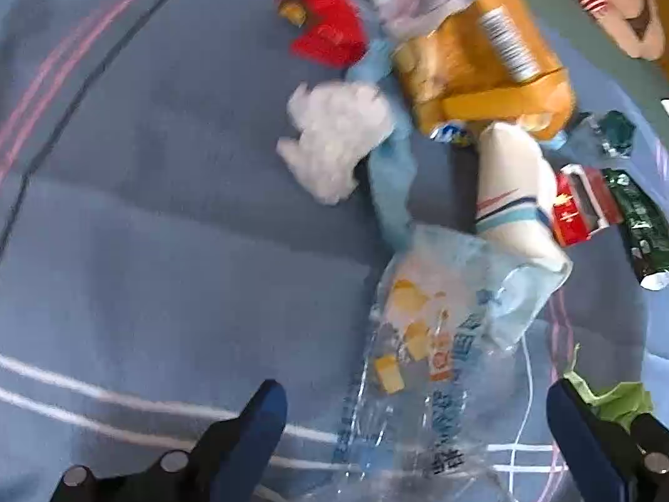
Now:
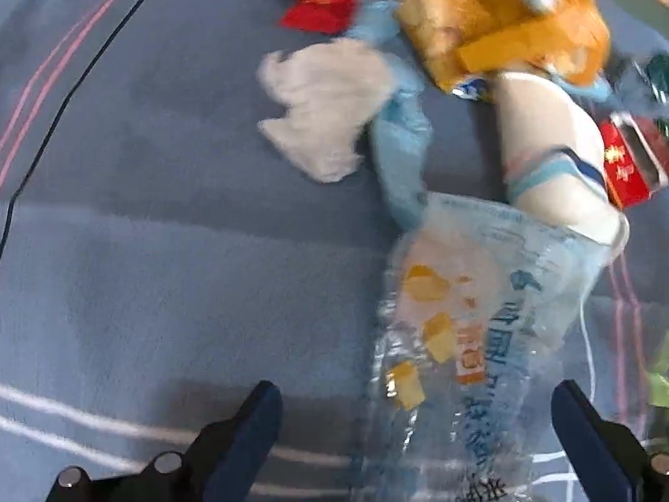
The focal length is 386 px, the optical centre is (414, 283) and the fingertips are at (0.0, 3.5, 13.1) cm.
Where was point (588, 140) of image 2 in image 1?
[547, 190]
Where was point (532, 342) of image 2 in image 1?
[489, 346]
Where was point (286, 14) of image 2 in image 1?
[299, 41]
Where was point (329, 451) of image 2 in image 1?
[320, 429]
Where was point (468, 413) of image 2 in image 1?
[436, 404]
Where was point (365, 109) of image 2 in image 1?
[366, 146]
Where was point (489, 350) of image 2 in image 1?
[455, 350]
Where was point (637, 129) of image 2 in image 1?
[585, 178]
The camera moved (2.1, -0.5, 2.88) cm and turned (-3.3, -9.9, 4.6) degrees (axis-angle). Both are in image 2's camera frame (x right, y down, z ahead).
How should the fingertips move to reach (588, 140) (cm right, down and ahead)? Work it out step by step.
Same point in image 1: (547, 190)
Lens distortion: too large to triangulate
Depth: about 17.7 cm
Right of the camera: about 9.1 cm
Down from the camera: about -7.5 cm
Offset = (right, down, depth) - fingertips = (9.1, -7.5, 17.7) - (0.0, 3.5, 13.1) = (9.1, -11.0, 4.6) cm
Would closing now pinch that exact spot? no
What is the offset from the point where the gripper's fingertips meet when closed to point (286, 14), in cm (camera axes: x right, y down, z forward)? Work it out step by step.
Same point in image 1: (299, 41)
Lens distortion: significant, but it mostly cancels in the depth
With the camera's turn undone = (299, 41) rotated by (3.3, 9.9, -4.6) degrees = (346, 27)
Disparity in x = 346 - 286 = 60 px
Pixels from centre = 346 - 414 = -68 px
Depth = (focal length * move right - pixels from centre * move ahead) / disparity = (386 * 2.1 - (-68) * 2.88) / 60 = (810.6 - (-195.84)) / 60 = 1006.44 / 60 = 16.8 cm
Right of the camera: about -7.2 cm
Down from the camera: about -15.0 cm
Offset = (right, down, depth) - fingertips = (-7.2, -15.0, 16.8) - (0.0, 3.5, 13.1) = (-7.2, -18.5, 3.7) cm
Would closing now pinch that exact spot? no
